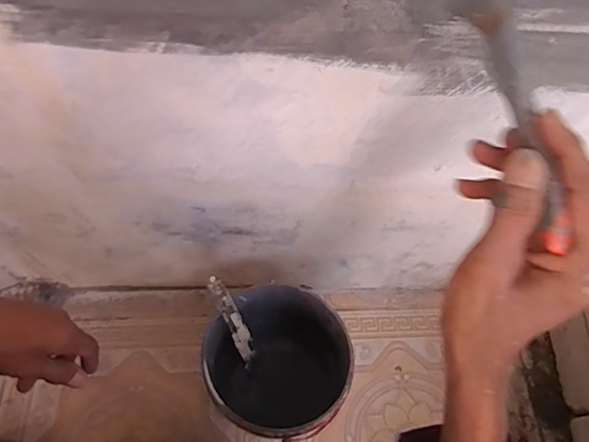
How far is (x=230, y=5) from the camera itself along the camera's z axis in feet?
0.98

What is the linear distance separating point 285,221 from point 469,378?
0.34m

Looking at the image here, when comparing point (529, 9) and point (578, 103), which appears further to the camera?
point (578, 103)

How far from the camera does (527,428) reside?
695 mm

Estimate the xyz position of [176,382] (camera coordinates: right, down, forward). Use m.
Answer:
(-0.182, 0.248, 0.719)

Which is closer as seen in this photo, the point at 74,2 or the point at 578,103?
the point at 74,2

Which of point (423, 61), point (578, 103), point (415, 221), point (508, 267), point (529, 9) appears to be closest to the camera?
point (508, 267)

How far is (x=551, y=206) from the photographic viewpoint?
0.23 m

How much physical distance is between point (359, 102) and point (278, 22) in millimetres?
102

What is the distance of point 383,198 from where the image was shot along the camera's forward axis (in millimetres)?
520

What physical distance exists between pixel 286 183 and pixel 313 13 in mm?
213

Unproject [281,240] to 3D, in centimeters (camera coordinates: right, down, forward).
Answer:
(-1.7, 2.6, 62.1)

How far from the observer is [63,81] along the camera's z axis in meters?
0.36

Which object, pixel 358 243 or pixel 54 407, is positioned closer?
pixel 358 243

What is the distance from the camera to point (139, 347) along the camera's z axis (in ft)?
2.43

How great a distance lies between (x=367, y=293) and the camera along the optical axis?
31.28 inches

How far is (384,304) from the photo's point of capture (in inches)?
30.69

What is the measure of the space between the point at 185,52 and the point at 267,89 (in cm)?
6.8

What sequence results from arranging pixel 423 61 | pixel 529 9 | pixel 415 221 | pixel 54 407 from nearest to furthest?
1. pixel 529 9
2. pixel 423 61
3. pixel 415 221
4. pixel 54 407

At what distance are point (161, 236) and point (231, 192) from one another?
0.15 m

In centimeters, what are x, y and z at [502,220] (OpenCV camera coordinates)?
(10.6, 0.0, 23.6)

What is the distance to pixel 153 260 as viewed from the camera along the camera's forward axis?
68.1 cm

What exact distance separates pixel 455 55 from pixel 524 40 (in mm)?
45
